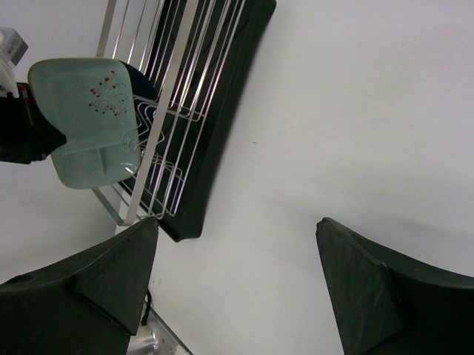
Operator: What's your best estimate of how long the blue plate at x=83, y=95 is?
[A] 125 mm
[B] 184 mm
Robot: [B]
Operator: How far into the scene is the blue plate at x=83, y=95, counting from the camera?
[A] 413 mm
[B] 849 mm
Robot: [A]
